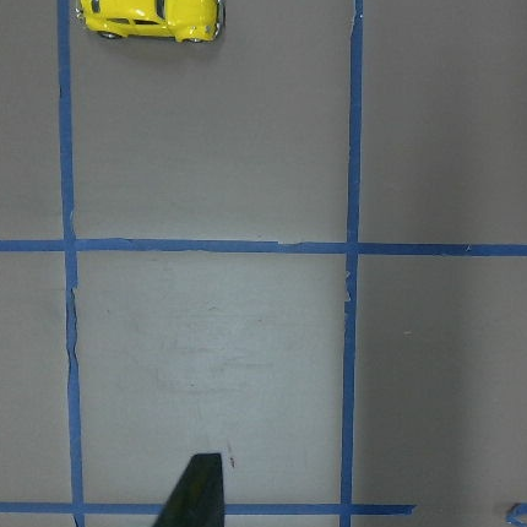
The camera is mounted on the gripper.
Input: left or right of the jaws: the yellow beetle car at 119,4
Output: left
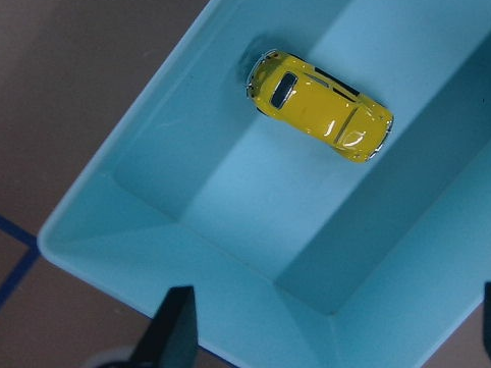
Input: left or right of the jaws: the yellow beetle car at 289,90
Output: left
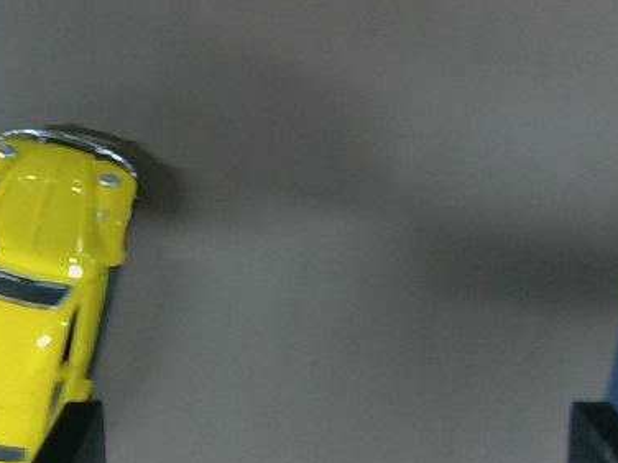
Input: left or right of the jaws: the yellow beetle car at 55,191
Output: left
